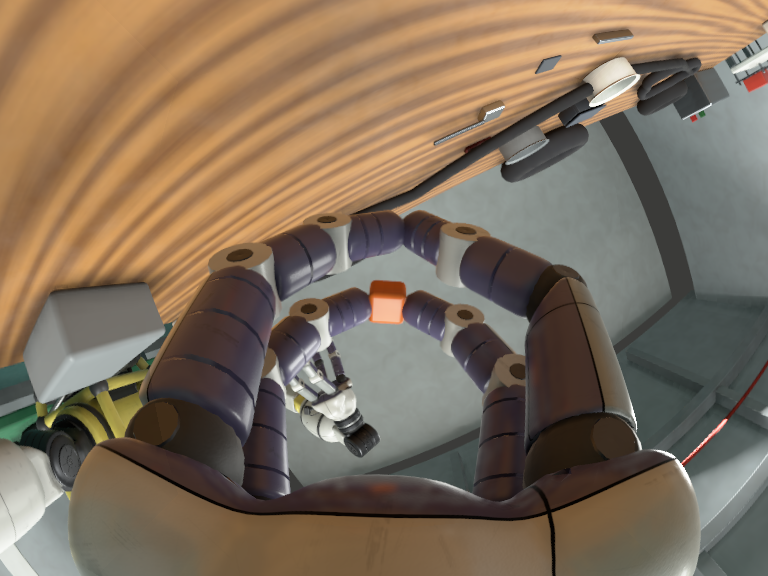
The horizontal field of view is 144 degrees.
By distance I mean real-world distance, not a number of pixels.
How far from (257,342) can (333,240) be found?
0.07 meters

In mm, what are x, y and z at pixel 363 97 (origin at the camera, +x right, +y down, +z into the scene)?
(-21, -194, 268)

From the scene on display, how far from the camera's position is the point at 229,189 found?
0.30m

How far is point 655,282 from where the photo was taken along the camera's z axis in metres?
5.01

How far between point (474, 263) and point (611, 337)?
710.0 centimetres

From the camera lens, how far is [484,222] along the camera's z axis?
5313mm

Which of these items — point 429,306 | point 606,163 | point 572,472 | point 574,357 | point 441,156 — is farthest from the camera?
point 606,163

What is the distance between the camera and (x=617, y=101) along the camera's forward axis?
2.312 feet

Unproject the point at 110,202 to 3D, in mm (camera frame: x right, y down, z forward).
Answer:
(-239, -75, 183)

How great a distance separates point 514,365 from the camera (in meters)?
0.14

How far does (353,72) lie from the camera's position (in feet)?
0.72

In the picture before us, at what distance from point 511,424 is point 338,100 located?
0.29 metres

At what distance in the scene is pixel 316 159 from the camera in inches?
13.93

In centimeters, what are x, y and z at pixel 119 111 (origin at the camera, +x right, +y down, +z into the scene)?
(-16.7, -11.1, 11.7)

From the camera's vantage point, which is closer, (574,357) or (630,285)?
(574,357)

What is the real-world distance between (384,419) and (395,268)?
302.2 cm

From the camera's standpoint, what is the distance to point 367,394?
574.9 centimetres

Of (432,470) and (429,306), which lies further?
(432,470)

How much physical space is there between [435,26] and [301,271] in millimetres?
242

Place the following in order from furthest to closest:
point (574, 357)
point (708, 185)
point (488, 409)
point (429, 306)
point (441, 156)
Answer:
1. point (708, 185)
2. point (441, 156)
3. point (429, 306)
4. point (488, 409)
5. point (574, 357)

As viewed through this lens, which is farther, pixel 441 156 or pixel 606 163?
pixel 606 163

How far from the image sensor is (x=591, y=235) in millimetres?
5117

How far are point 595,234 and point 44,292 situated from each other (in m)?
6.88
